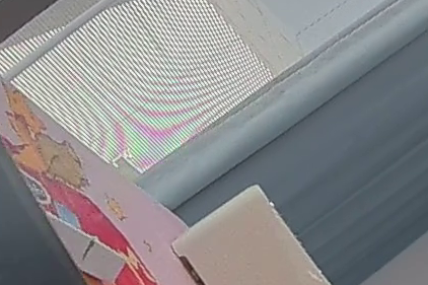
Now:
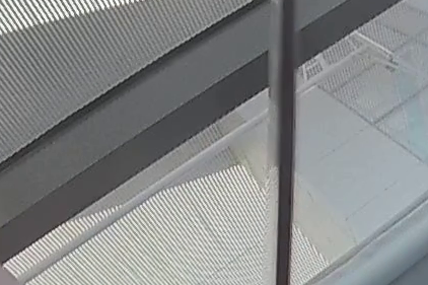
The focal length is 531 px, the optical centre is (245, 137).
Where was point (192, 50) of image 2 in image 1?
out of view
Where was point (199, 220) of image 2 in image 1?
[155, 29]
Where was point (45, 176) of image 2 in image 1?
out of view
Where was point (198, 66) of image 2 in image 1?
out of view
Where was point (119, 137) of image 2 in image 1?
out of view
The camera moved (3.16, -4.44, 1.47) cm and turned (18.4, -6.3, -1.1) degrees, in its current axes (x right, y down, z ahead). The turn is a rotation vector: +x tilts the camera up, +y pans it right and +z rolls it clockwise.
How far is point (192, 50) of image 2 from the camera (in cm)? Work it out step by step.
Same point in image 1: out of view, so can't triangulate
Depth by eye: about 93.9 cm
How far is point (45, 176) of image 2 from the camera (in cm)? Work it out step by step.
Same point in image 1: out of view, so can't triangulate
Depth by eye: about 83.0 cm
